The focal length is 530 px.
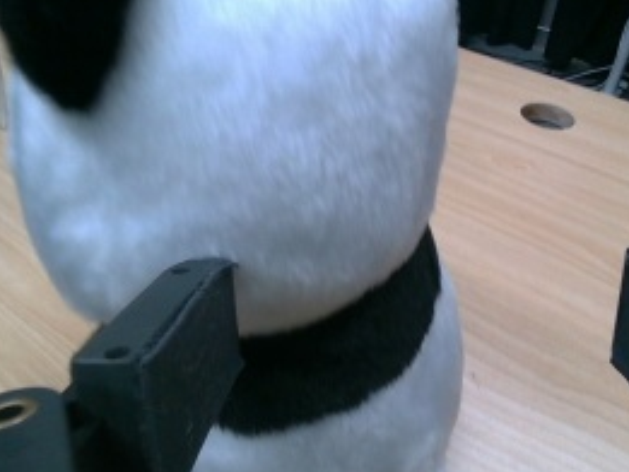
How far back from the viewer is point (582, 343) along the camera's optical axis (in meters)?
0.27

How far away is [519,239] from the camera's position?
1.088 feet

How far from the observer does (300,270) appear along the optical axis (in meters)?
0.11

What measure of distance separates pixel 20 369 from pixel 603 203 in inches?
14.67

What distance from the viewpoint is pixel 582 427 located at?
0.764ft

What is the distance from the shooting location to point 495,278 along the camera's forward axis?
12.06 inches

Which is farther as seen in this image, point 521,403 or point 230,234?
point 521,403

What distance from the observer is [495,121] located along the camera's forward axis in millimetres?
448

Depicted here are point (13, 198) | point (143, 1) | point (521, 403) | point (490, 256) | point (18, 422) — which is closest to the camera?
point (18, 422)

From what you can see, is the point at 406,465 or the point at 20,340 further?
the point at 20,340

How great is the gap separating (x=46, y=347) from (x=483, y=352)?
221 mm

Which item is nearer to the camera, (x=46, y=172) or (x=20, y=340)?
(x=46, y=172)

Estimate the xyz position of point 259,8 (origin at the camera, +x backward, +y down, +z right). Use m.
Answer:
(-0.093, -0.040, -0.009)

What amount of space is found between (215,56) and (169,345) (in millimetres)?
52

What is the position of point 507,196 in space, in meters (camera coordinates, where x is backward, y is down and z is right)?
(-0.367, -0.029, 0.140)

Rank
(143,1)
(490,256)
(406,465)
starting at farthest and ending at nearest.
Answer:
(490,256) > (406,465) > (143,1)

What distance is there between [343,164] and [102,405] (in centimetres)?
6.1

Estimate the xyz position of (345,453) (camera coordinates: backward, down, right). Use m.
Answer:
(-0.148, 0.062, 0.009)

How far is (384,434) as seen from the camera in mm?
152

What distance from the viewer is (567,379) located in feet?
0.83

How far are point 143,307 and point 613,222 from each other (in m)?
0.36

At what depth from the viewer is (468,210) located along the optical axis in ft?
1.17
